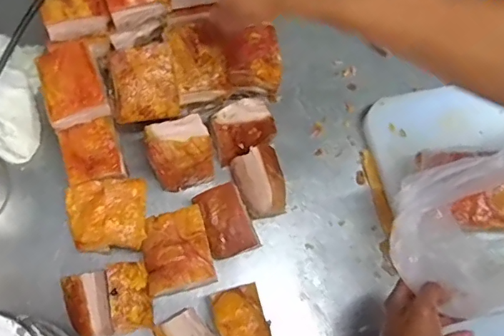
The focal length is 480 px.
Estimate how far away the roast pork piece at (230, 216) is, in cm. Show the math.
Edges: (213, 187), (239, 255)
Real span ≈ 8.8 cm
Span in the image = sqrt((239 - 213)^2 + (255 - 187)^2) = 73 px
Depth = focal length * real span / span in the image = 480 * 8.8 / 73 = 57.9 cm
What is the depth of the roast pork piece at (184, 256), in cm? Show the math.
Edges: (167, 213), (184, 291)
Real span ≈ 9.4 cm
Span in the image = sqrt((184 - 167)^2 + (291 - 213)^2) = 80 px
Depth = focal length * real span / span in the image = 480 * 9.4 / 80 = 56.4 cm
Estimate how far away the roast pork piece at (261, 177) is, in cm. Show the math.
Edges: (251, 148), (274, 217)
Real span ≈ 9.1 cm
Span in the image = sqrt((274 - 251)^2 + (217 - 148)^2) = 73 px
Depth = focal length * real span / span in the image = 480 * 9.1 / 73 = 59.8 cm
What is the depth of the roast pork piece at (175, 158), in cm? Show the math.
Edges: (170, 120), (188, 189)
Real span ≈ 8.8 cm
Span in the image = sqrt((188 - 170)^2 + (189 - 120)^2) = 71 px
Depth = focal length * real span / span in the image = 480 * 8.8 / 71 = 59.5 cm
